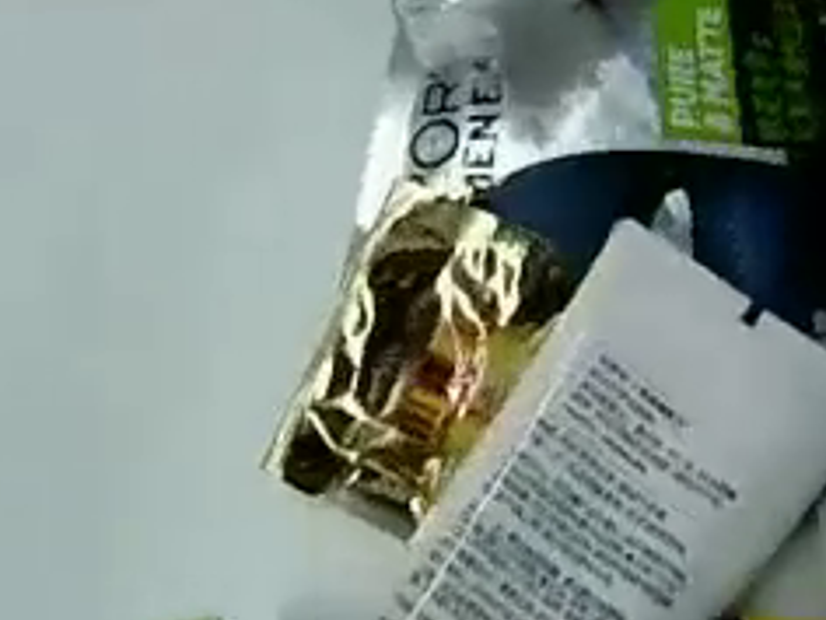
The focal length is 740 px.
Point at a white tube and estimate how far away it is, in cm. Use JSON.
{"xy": [670, 436], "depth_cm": 11.9}
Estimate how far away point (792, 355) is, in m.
0.127
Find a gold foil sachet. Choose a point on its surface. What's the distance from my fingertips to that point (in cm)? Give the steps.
Where the fingertips would meet: at (441, 599), depth ≈ 12.4 cm
Gold foil sachet: at (449, 292), depth ≈ 14.2 cm
Ahead = object depth − fingertip depth = 14.2 − 12.4 = 1.8 cm
Right of the fingertips ≈ 0.1 cm
Down from the fingertips ≈ -5.4 cm
Total distance = √(ahead² + right² + down²) = √(1.8² + 0.1² + (-5.4)²) = 5.7 cm
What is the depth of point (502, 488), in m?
0.117
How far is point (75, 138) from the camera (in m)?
0.184
